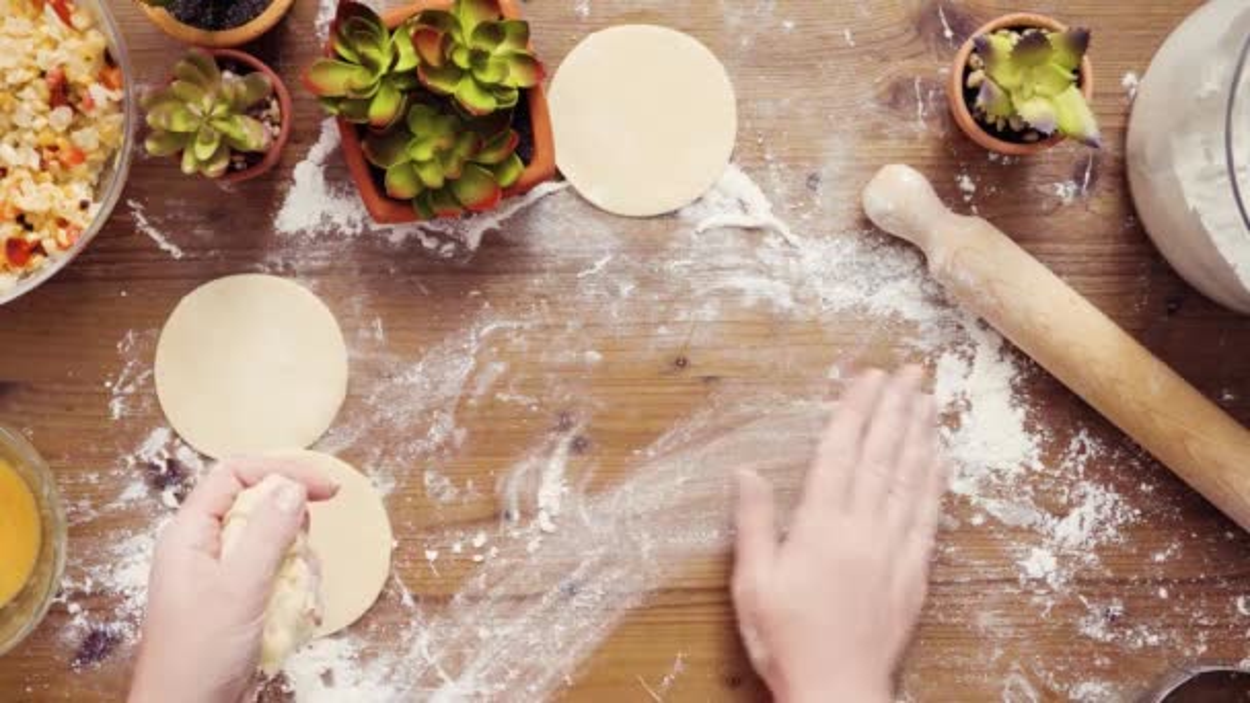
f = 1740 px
Prompt: Tell me how wide the terracotta pot seen at x=961, y=77 is.
1: 7.5 cm 2: 3.5 cm
Response: 1

Prompt: Hey, how wide's the potted succulent seen at x=221, y=116?
1: 7.7 cm 2: 16.5 cm
Response: 1

Prompt: Whats the length of the green succulent seen at x=447, y=161
1: 8.3 cm 2: 4.6 cm 3: 15.3 cm 4: 27.9 cm
Response: 1

Prompt: Edge to edge, how wide is the rolled dough disc seen at x=251, y=366?
1: 6.5 cm 2: 18.0 cm 3: 10.8 cm
Response: 3

Prompt: What's the depth to the green succulent seen at x=447, y=161?
1: 37.3 cm 2: 58.1 cm 3: 23.9 cm 4: 90.5 cm
Response: 4

Prompt: How far is the terracotta pot seen at x=961, y=77 from where the picture was taken?
1: 206.9 cm 2: 96.8 cm 3: 21.2 cm 4: 45.3 cm
Response: 2

Prompt: Distance of the potted succulent seen at x=221, y=116 from the lens?
1: 91.4 cm 2: 52.8 cm 3: 30.5 cm
Response: 1

